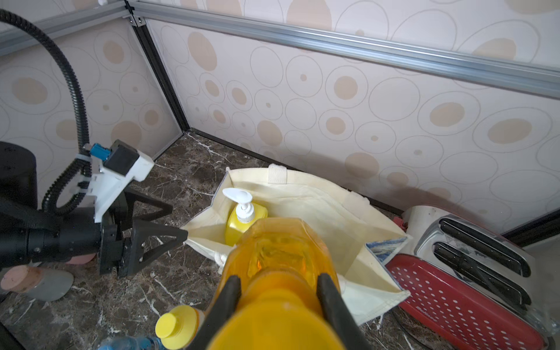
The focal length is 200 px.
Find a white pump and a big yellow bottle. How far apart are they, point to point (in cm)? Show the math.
White pump: at (238, 194), depth ≈ 34.1 cm
Big yellow bottle: at (248, 212), depth ≈ 36.5 cm
Difference across the image ≈ 3.5 cm
Depth difference = 36.5 - 34.1 = 2.4 cm
Total distance = √(difference across the image² + depth difference²) = √(3.5² + 2.4²) = 4.2 cm
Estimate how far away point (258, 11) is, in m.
0.452
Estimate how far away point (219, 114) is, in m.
0.772
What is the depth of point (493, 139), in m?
0.418
